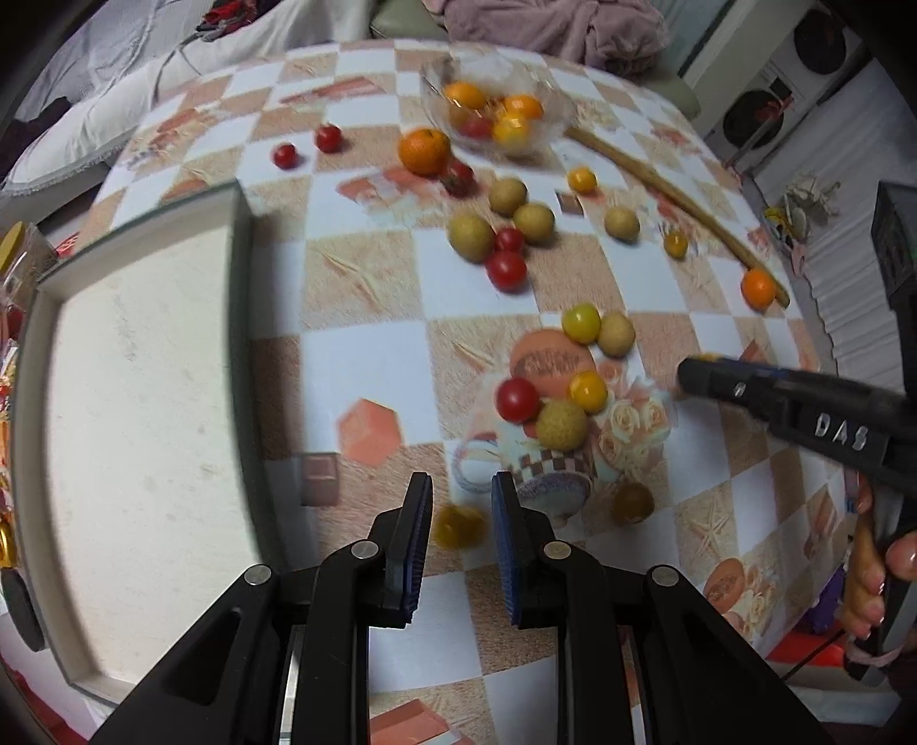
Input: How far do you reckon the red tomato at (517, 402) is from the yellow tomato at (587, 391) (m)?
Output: They're about 0.039 m apart.
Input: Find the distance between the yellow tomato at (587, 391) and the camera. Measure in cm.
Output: Roughly 17.0 cm.
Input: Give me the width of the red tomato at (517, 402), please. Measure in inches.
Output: I'd say 0.8 in.
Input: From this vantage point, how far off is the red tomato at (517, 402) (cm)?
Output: It's roughly 16.2 cm from the lens.
